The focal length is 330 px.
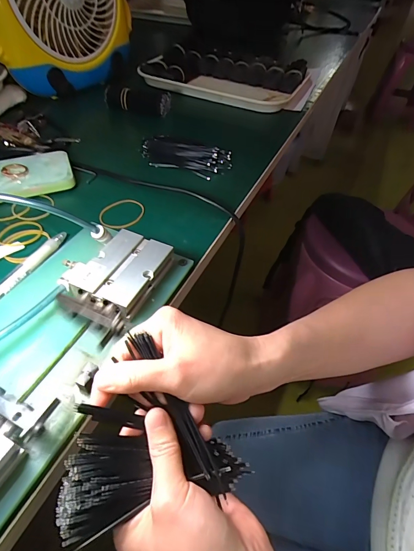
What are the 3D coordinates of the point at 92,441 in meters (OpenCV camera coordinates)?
(-0.070, 0.101, 0.198)

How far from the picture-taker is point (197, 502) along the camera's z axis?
17.8 centimetres

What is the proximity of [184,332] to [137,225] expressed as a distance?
0.173m

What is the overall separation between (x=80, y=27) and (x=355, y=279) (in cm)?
67.1

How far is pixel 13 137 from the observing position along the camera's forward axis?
426mm

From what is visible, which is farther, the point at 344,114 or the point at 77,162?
the point at 344,114

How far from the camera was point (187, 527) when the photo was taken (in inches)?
6.59

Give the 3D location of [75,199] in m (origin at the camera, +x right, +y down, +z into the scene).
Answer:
(-0.156, -0.090, 0.386)

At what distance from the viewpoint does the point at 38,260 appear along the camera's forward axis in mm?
301

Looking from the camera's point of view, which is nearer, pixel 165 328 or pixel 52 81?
pixel 165 328

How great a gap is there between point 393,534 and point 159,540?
236 millimetres

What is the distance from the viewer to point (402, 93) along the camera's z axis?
2.170 meters

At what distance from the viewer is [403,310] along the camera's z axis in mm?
273

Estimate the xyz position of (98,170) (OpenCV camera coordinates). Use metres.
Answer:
(-0.138, -0.134, 0.415)

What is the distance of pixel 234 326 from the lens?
1.094 metres

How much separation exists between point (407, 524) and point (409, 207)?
1.643 meters

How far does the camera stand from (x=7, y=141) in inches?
16.99

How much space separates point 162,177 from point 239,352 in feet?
0.908

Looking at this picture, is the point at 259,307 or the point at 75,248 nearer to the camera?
the point at 75,248

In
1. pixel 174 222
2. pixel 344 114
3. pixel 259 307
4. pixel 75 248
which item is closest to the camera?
pixel 75 248

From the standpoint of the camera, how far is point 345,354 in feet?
0.878

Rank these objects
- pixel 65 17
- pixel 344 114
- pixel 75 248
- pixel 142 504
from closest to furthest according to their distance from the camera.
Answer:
pixel 142 504 < pixel 75 248 < pixel 65 17 < pixel 344 114

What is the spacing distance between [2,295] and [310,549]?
0.463m
